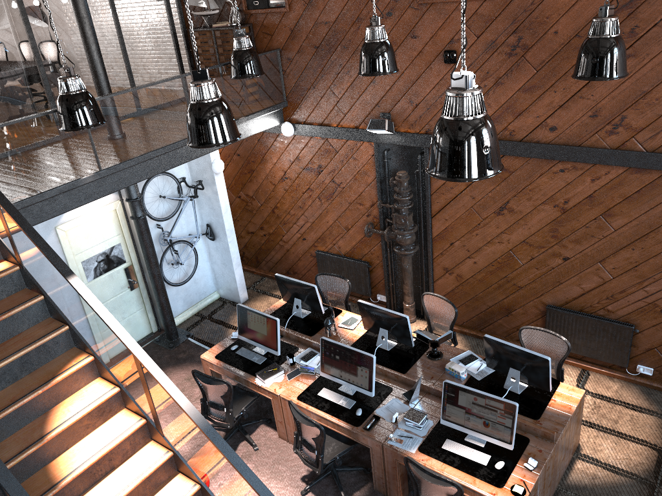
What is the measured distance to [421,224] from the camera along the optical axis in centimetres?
795

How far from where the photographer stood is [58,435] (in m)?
4.38

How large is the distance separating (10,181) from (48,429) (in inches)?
98.1

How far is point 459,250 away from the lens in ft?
25.4

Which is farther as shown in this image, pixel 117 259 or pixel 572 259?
pixel 117 259

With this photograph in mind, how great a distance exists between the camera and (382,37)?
5.98 meters

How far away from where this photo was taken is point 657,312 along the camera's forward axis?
256 inches

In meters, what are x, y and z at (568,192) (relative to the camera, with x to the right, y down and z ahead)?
(2.70, -0.64, 6.53)

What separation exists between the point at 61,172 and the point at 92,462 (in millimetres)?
3015

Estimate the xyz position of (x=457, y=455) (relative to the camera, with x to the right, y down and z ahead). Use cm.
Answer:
(118, 194, 534)

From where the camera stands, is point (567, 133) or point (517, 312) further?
point (517, 312)

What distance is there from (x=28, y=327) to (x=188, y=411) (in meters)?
1.74

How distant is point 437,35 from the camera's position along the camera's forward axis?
21.8ft

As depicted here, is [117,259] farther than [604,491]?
Yes

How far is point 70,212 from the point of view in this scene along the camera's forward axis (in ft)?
25.1

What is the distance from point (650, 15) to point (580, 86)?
2.88ft

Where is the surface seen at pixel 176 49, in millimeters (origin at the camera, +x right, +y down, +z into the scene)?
(-2411, -3095, 8926)

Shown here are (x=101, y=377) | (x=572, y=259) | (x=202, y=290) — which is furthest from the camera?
(x=202, y=290)

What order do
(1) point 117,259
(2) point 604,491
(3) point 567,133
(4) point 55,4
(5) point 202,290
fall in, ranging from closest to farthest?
(2) point 604,491 < (3) point 567,133 < (4) point 55,4 < (1) point 117,259 < (5) point 202,290

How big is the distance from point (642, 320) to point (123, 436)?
5.71 m

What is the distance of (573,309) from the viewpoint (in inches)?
280

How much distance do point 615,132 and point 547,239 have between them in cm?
151

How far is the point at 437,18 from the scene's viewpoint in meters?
6.57
